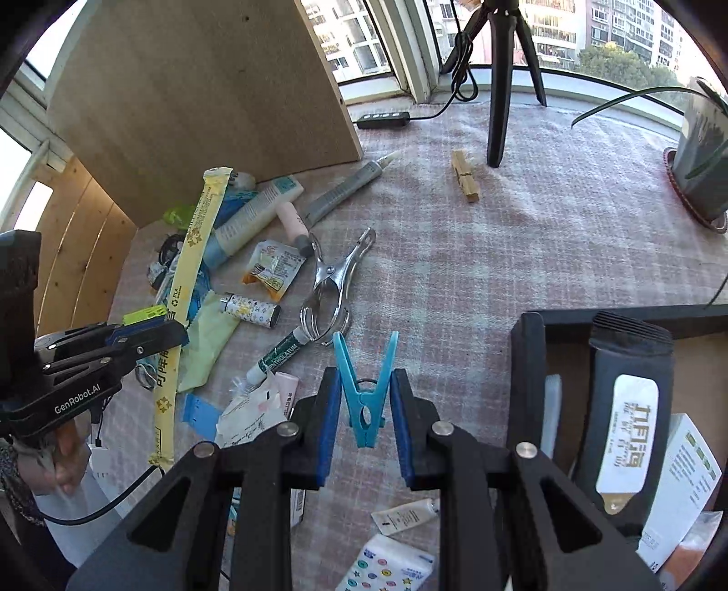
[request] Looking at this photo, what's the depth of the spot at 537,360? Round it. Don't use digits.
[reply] Thirteen centimetres.
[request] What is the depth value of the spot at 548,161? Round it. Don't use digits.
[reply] Twenty-one centimetres.
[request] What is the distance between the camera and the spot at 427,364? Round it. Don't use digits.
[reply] Twenty centimetres.
